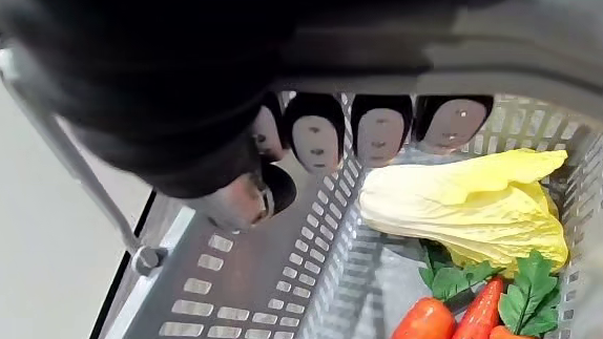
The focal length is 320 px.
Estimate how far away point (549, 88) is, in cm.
6.3
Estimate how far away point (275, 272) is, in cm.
25.5
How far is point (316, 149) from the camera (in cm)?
9.6
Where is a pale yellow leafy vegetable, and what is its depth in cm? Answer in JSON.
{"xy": [483, 206], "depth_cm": 25.4}
